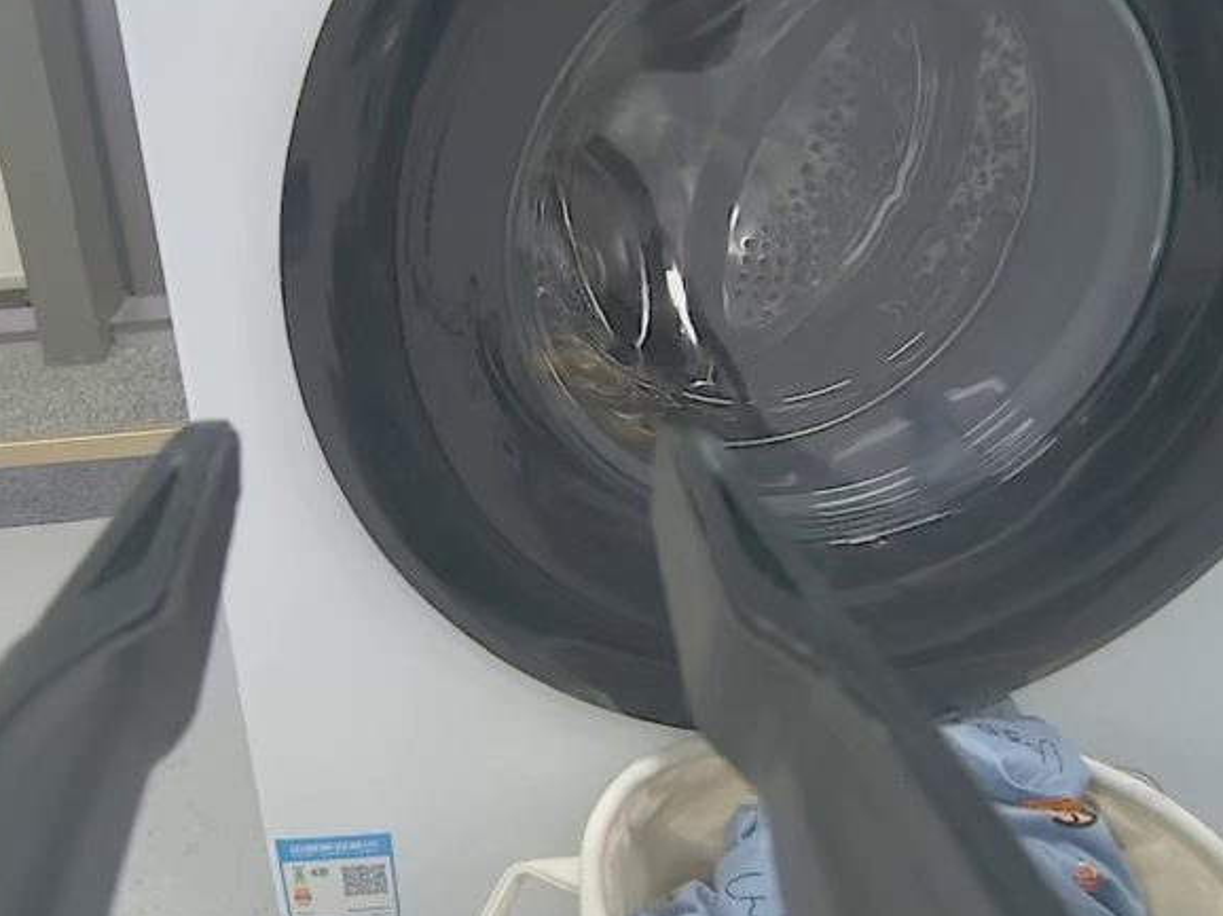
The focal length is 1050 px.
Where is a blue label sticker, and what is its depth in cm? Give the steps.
Position in the image: (341, 891)
Opposite edges: (284, 905), (395, 892)
Apparent size = √((395 - 284)² + (905 - 892)²) = 112 px
True size ≈ 6.3 cm
Distance = focal length × true size / apparent size = 1050 × 6.3 / 112 = 59.1 cm
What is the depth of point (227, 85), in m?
0.416
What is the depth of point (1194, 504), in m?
0.476
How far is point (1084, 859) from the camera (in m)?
0.474
